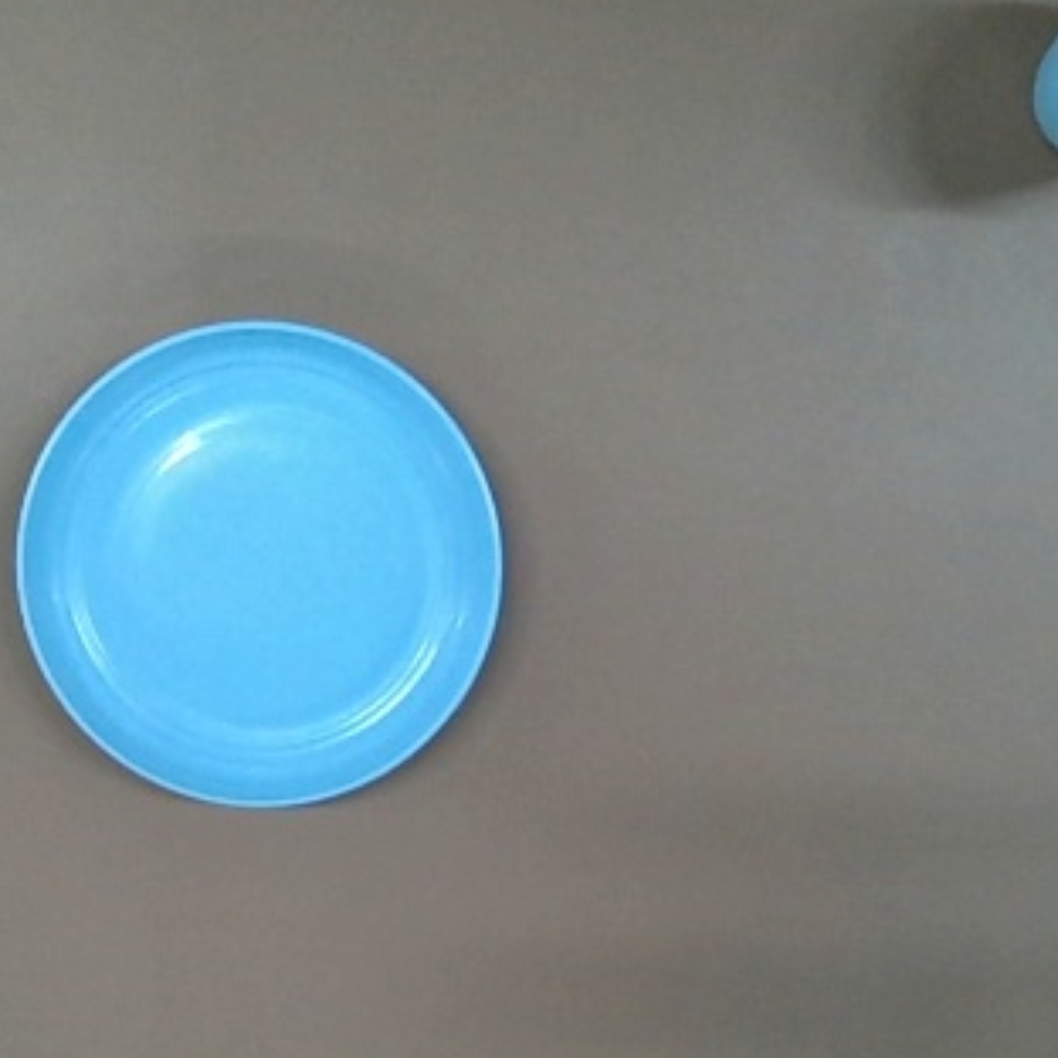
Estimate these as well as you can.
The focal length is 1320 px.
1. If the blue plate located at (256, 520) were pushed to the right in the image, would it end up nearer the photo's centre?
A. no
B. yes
B
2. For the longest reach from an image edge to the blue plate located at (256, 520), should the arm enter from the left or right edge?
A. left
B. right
B
